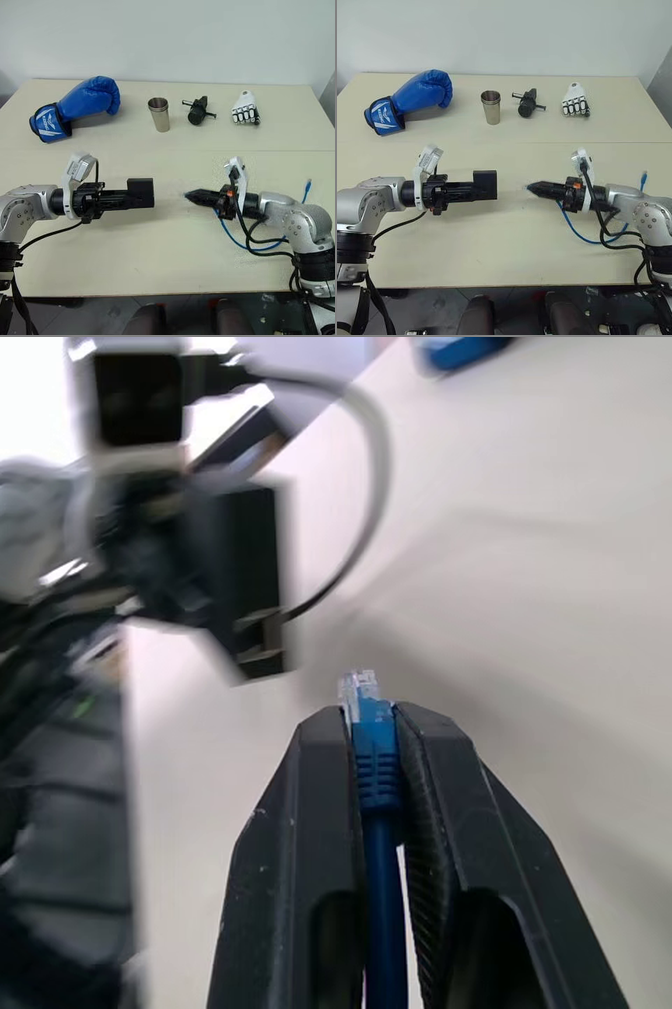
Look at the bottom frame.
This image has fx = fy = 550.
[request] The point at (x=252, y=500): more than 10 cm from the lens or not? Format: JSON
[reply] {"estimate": true}
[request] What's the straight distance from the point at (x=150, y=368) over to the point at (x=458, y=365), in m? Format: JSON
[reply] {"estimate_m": 0.359}
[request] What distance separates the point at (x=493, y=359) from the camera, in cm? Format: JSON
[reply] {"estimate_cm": 46.2}
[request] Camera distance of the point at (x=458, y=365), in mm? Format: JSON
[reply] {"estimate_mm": 473}
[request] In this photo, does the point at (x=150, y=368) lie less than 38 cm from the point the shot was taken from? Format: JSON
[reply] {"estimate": true}
